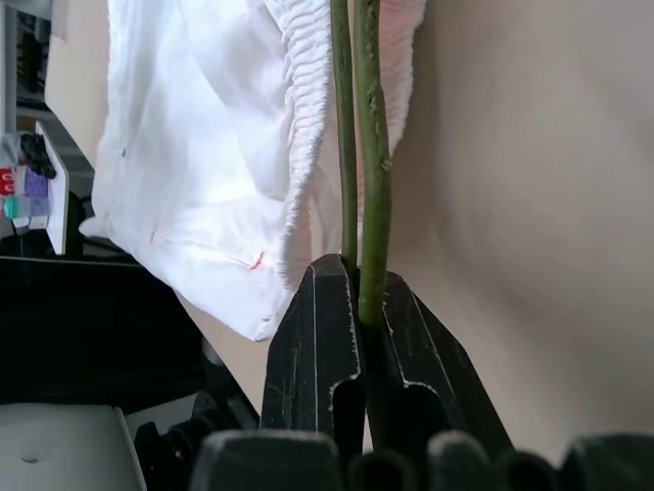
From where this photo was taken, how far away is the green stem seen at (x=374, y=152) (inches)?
2.4 inches or so.
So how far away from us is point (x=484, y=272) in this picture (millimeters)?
Depth: 118 millimeters.
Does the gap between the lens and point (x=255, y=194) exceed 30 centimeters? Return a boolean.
false
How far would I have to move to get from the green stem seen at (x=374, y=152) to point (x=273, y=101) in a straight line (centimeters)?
Around 11.5 centimeters.
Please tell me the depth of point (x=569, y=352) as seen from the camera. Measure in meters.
Roughly 0.104 meters from the viewpoint.
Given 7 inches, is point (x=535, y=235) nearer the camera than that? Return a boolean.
true
